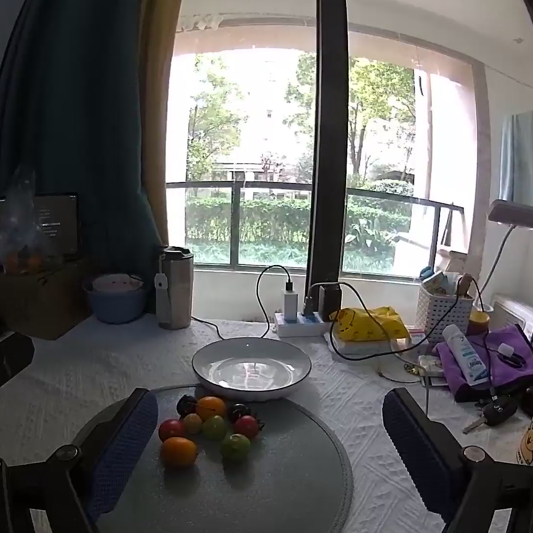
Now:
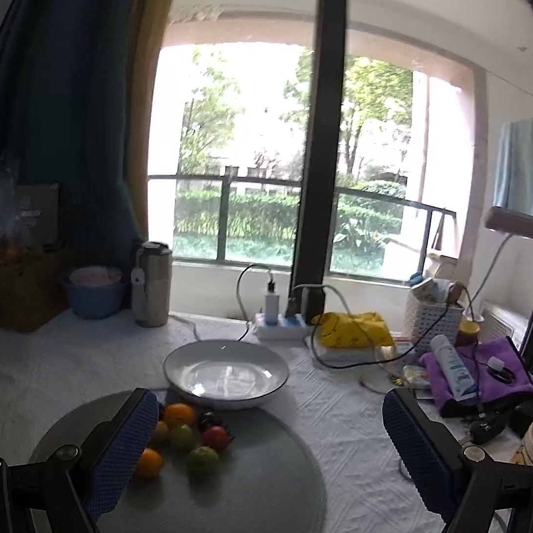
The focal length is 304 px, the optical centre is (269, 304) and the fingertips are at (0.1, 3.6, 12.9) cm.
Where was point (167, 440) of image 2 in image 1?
[200, 431]
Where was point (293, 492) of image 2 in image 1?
[320, 474]
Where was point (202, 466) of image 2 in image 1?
[235, 453]
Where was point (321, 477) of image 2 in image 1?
[347, 459]
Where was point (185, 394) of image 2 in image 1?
[215, 388]
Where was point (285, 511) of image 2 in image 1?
[315, 491]
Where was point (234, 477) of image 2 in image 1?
[265, 462]
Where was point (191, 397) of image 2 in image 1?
[221, 391]
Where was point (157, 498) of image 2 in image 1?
[193, 485]
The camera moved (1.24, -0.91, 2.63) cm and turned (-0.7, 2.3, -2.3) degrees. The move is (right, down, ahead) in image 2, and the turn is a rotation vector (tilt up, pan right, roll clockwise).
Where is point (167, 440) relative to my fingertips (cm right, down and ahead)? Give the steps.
Match in image 1: (200, 431)
Lens distortion: too large to triangulate
Depth ≈ 29.8 cm
Right of the camera ≈ -11.3 cm
Down from the camera ≈ 15.0 cm
Offset = (right, down, depth) - fingertips = (-11.3, 15.0, 29.8) - (0.1, 3.6, 12.9) = (-11.4, 11.4, 16.9) cm
Would the fingertips close on that exact spot? no
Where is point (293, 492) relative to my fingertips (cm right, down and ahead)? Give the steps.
Match in image 1: (320, 474)
Lens distortion: too large to triangulate
Depth ≈ 25.2 cm
Right of the camera ≈ 2.3 cm
Down from the camera ≈ 18.1 cm
Offset = (right, down, depth) - fingertips = (2.3, 18.1, 25.2) - (0.1, 3.6, 12.9) = (2.2, 14.5, 12.3) cm
Would the fingertips close on that exact spot? no
